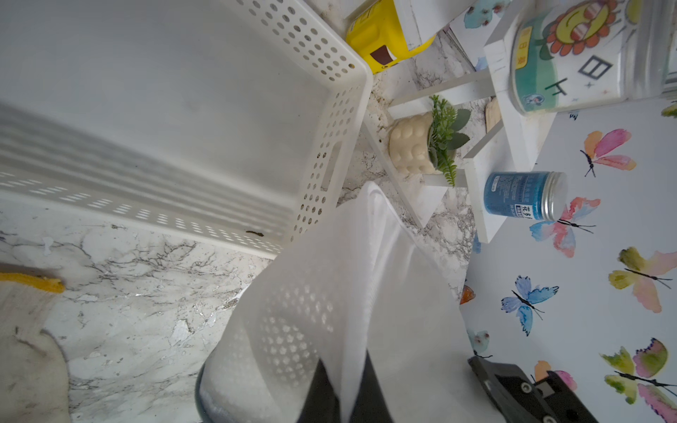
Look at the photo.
<question>gripper to the basket at column 182, row 113 move?? left right up down fwd back
In cm, please.</question>
<answer>That's 17.6 cm to the left, 6.4 cm up and 21.8 cm forward.</answer>
<question>The gripper needs to line up with the blue jar at column 520, row 194; what side-to-side move does that take, in cm?</question>
<answer>It comes to 24.6 cm to the right.</answer>
<question>To get the tool pointing straight at the yellow jar at column 374, row 37, which way do I go and by how much, in cm?</question>
<answer>Translate 4.2 cm to the right and 14.1 cm up.</answer>
<question>Which way is the small plant at column 445, row 138, left or right of the gripper jaws?</question>
<answer>Right for the small plant at column 445, row 138.</answer>
<question>Along the approach direction, how far is the yellow jar at column 374, row 37 past the fingertips, in cm?</question>
<answer>29.8 cm forward.</answer>
<question>How far away along the pointing direction is the blue jar at column 520, row 194 from the gripper fingertips, in cm?</question>
<answer>That'd be 24.1 cm.</answer>
